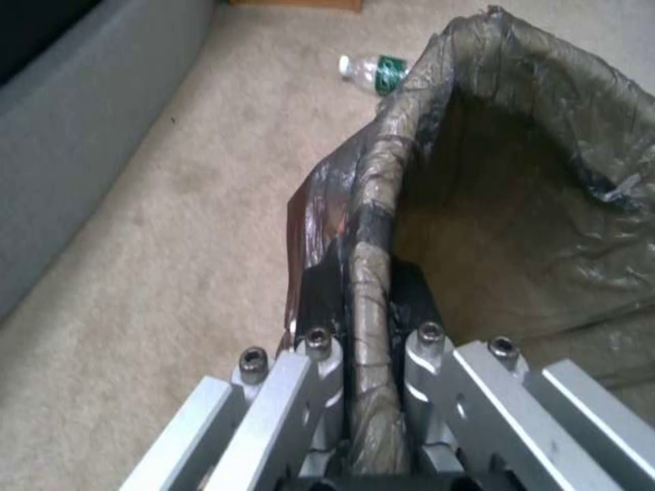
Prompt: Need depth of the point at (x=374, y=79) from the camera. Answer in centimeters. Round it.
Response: The scene depth at the point at (x=374, y=79) is 74 centimeters.

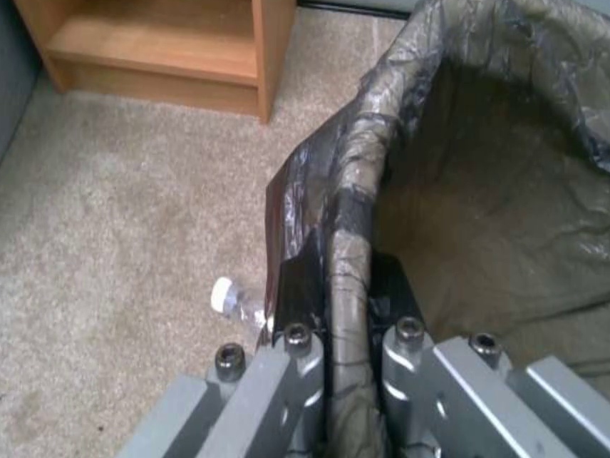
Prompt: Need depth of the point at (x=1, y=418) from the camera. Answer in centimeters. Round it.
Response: The scene depth at the point at (x=1, y=418) is 37 centimeters.

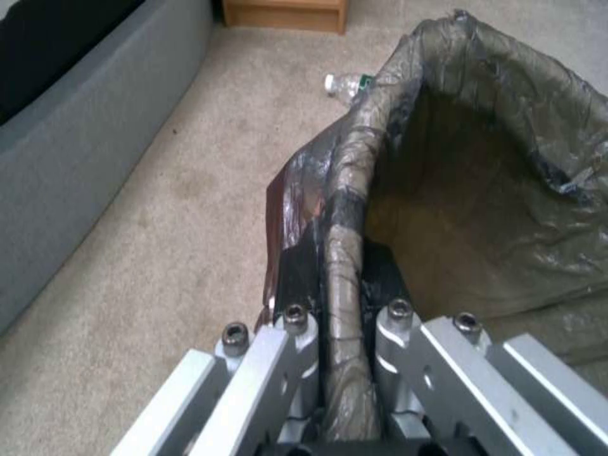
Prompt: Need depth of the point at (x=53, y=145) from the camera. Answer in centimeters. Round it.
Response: The scene depth at the point at (x=53, y=145) is 47 centimeters.

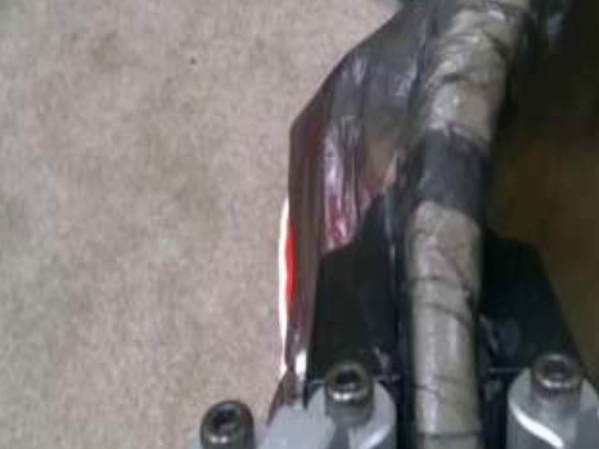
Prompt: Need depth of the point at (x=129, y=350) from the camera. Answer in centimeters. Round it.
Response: The scene depth at the point at (x=129, y=350) is 48 centimeters.

